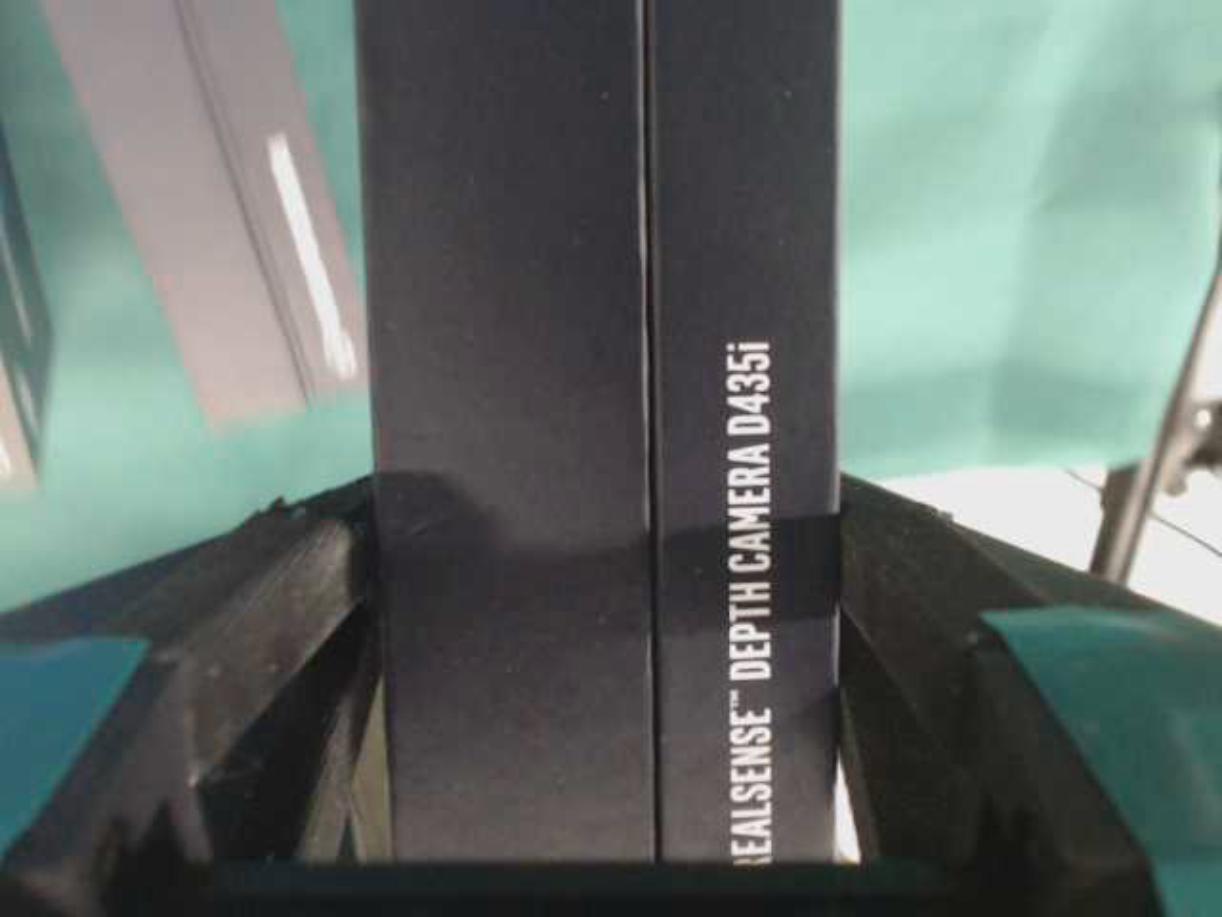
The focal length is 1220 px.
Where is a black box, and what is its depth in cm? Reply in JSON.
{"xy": [739, 67], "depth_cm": 12.9}
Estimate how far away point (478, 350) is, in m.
0.133
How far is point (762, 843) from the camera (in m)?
0.142
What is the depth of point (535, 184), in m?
0.130
